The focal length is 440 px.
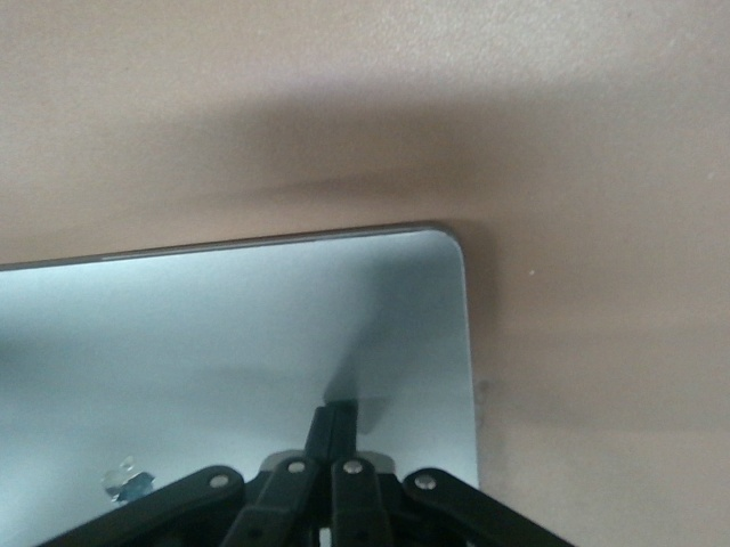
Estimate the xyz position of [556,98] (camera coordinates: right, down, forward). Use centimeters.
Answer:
(5.1, -4.8, 11.9)

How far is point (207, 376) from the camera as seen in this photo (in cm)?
16.3

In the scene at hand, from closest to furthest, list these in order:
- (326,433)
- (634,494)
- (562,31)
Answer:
(562,31) → (326,433) → (634,494)

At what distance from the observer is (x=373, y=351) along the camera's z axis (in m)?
0.147

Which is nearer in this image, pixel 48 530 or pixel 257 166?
pixel 257 166

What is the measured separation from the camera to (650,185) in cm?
12.3

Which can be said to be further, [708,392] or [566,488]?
[566,488]

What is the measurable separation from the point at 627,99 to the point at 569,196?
0.093 ft

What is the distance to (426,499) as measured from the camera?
0.338 ft

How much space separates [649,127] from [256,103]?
4.36 inches

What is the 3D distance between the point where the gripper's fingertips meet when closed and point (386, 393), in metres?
0.028

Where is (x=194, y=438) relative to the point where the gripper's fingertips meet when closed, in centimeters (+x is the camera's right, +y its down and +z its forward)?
(-5.9, 0.6, 1.3)

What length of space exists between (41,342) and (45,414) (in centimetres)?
3.7

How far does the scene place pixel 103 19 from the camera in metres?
0.129

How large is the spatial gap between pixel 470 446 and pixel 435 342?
0.044 metres

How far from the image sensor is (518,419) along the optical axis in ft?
0.523

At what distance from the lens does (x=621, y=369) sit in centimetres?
14.6

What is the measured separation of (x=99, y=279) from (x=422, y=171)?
11.8 cm

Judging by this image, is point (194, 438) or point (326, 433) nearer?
point (326, 433)

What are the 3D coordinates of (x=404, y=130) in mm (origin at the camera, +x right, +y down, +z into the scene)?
(11, -42, 128)

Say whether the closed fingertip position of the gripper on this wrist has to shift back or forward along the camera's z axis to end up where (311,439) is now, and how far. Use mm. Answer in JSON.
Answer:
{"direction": "back", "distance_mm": 29}

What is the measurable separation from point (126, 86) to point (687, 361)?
0.198m

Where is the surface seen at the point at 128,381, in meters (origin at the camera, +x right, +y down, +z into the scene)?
(-0.093, 0.041, 0.170)

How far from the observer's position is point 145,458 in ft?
0.609

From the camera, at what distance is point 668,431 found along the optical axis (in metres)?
0.152

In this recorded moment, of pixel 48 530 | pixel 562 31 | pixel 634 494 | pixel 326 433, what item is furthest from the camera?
pixel 48 530

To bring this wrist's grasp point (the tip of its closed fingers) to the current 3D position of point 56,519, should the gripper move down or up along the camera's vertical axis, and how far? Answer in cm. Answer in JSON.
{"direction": "down", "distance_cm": 5.8}
